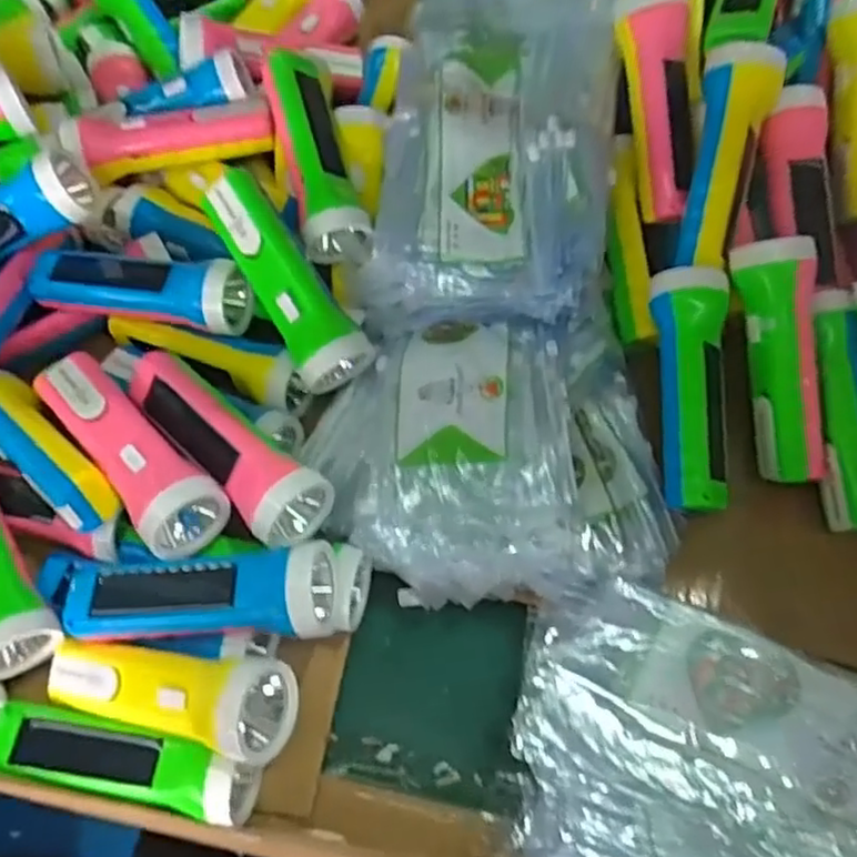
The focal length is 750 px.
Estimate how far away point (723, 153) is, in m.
0.51
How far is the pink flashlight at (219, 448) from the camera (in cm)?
48.6
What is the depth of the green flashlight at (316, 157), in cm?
57.4
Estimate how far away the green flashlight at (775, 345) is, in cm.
51.7
